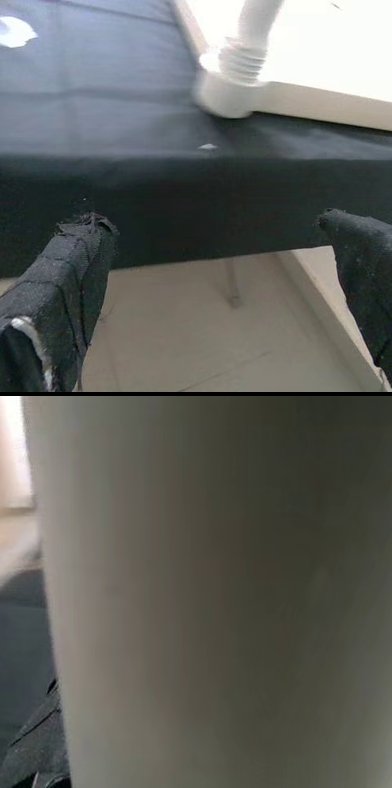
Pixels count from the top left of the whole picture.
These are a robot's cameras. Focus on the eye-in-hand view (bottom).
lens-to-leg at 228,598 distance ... 4 cm
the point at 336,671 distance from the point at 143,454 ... 3 cm
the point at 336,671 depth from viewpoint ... 5 cm
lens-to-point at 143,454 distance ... 4 cm
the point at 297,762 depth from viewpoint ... 5 cm
